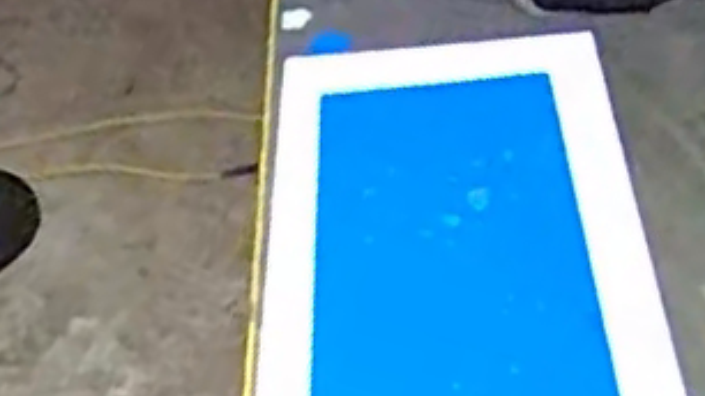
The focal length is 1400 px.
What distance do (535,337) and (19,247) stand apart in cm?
156.8

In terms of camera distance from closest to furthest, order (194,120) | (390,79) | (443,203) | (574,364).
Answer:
(574,364)
(443,203)
(390,79)
(194,120)

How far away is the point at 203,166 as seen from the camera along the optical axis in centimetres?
210.5

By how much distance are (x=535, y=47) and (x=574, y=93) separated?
0.064 meters

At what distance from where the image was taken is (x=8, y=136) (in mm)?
2194

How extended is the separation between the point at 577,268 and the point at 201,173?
1421mm

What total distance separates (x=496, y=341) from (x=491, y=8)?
37.4 centimetres

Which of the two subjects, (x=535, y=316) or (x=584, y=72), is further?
(x=584, y=72)

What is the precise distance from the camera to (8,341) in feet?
6.070

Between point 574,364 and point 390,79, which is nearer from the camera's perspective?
point 574,364

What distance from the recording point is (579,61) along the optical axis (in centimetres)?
85.4

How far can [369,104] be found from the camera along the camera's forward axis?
868 millimetres

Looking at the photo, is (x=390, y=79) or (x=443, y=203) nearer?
(x=443, y=203)

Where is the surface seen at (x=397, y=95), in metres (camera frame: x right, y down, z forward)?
(0.028, -0.064, 0.869)

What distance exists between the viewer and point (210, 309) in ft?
6.161

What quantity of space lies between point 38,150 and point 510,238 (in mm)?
1505

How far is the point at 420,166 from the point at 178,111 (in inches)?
55.26

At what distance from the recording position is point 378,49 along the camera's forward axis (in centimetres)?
91.1

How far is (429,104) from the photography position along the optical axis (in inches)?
33.70

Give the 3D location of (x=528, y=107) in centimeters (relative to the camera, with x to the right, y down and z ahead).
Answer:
(10.4, -5.4, 82.2)

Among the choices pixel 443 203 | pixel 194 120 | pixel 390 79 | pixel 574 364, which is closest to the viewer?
pixel 574 364

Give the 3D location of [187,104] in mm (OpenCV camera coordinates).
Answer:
(-254, -145, 2190)

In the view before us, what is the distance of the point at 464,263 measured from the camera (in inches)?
29.44
